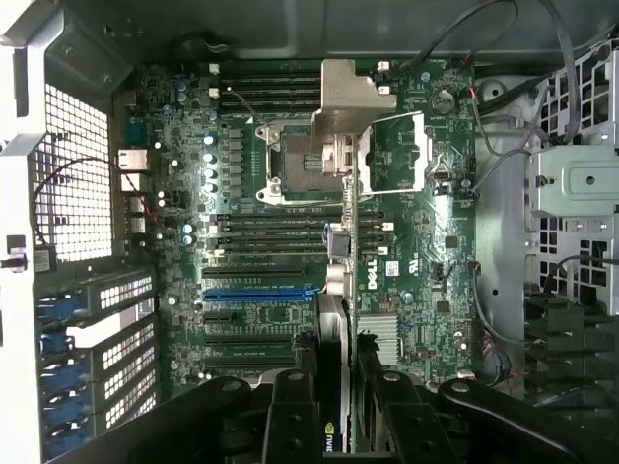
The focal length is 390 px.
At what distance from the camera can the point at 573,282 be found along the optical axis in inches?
12.15

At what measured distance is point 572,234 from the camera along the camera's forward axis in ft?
1.022

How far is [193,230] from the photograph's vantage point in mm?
345

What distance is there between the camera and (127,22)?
0.273 m

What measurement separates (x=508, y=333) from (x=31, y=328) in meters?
0.368

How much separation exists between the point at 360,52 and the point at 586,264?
0.822 ft

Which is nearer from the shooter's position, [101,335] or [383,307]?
[101,335]

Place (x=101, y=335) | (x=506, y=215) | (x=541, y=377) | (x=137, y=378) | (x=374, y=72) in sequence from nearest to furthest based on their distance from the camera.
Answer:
(x=101, y=335) < (x=541, y=377) < (x=137, y=378) < (x=374, y=72) < (x=506, y=215)

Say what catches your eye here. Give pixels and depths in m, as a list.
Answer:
- motherboard (430, 251): 0.346 m

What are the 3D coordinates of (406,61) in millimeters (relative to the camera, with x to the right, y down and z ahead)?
(84, -148, 337)

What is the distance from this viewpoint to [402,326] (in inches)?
13.68

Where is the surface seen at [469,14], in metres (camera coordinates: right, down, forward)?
(0.110, -0.149, 0.264)

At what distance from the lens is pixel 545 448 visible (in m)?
0.078

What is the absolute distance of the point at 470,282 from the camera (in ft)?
1.134

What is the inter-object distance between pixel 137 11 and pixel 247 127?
119 mm

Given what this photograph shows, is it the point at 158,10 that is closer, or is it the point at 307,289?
the point at 158,10

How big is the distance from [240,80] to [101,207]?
0.518 ft

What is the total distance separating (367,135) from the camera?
333 mm
